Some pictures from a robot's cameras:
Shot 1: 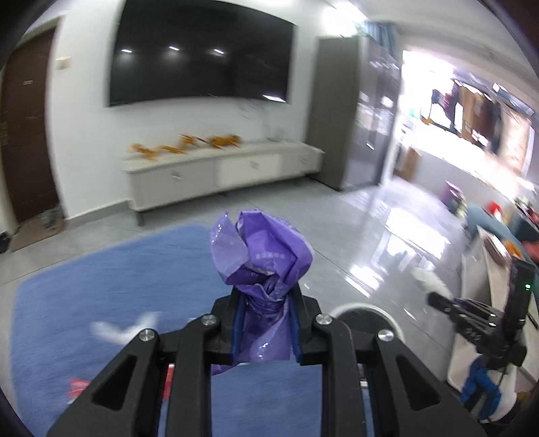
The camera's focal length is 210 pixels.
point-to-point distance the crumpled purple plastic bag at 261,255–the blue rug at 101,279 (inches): 16.1
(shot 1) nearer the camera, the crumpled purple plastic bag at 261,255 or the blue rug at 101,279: crumpled purple plastic bag
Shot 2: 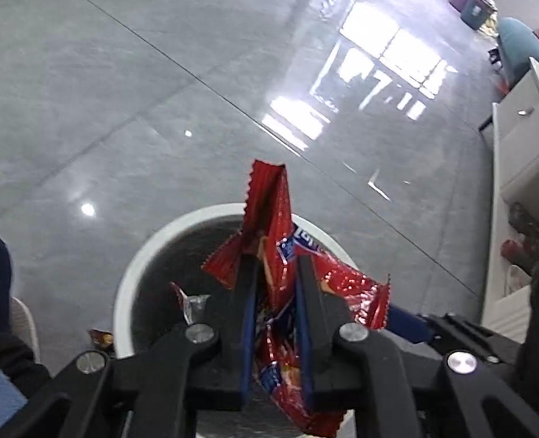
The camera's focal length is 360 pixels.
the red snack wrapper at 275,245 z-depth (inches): 4.3
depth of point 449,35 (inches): 78.3
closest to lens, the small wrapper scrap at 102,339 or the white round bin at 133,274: white round bin
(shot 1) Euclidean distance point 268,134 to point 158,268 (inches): 71.6
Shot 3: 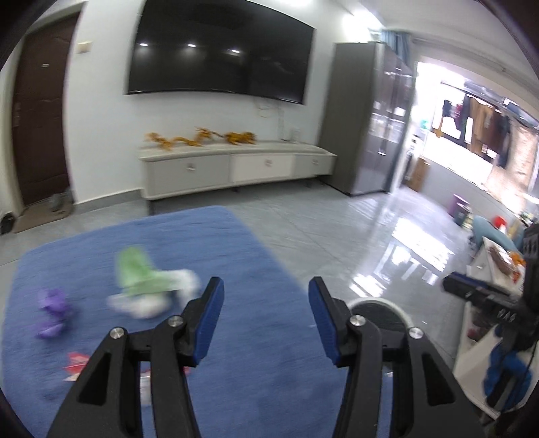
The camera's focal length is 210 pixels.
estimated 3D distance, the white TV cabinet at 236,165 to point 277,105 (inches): 30.6
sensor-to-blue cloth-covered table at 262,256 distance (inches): 15.1
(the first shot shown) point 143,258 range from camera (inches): 15.0
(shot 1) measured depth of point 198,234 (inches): 18.7
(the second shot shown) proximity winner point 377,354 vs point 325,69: point 377,354
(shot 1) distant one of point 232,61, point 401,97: point 401,97
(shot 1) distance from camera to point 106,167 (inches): 43.8
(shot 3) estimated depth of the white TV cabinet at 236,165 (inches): 58.2
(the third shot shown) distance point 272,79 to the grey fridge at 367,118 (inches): 37.7
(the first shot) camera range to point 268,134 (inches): 73.9
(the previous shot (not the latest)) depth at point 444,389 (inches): 2.6
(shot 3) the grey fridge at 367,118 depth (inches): 63.7
